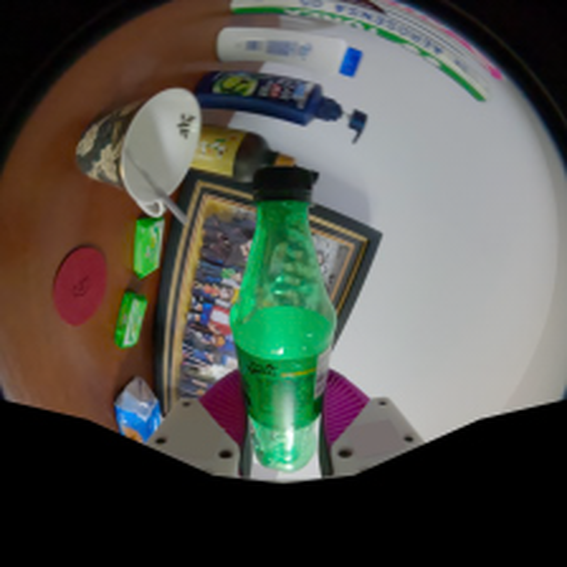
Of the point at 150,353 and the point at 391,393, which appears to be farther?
the point at 391,393

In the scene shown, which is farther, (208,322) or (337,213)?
(208,322)

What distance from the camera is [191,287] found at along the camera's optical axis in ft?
1.230

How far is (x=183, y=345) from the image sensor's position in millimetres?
408

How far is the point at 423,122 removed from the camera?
1.111 feet

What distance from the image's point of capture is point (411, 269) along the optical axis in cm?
43.7

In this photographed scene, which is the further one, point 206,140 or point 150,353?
point 150,353

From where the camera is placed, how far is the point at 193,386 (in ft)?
1.459

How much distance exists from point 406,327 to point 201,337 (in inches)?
18.33

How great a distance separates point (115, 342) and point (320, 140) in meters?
0.516

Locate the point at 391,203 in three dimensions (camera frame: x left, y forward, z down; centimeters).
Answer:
(-22.3, 40.2, -16.4)

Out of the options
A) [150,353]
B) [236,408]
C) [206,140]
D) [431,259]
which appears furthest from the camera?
[431,259]

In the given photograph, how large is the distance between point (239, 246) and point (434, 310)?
481 millimetres

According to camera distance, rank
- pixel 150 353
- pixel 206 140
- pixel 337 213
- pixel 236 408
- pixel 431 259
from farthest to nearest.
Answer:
1. pixel 431 259
2. pixel 150 353
3. pixel 337 213
4. pixel 206 140
5. pixel 236 408

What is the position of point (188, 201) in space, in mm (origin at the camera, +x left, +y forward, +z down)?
(154, 318, -132)

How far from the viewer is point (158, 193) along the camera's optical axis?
14.7 centimetres

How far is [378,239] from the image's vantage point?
360 mm

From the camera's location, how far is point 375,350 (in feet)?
1.610

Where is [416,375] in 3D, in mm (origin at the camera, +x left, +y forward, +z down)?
(-384, 514, 270)

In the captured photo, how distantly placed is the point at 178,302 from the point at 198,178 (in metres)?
0.223

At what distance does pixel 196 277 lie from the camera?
370 mm

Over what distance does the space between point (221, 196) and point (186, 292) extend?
0.181m

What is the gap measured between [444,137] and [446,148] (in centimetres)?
3.0
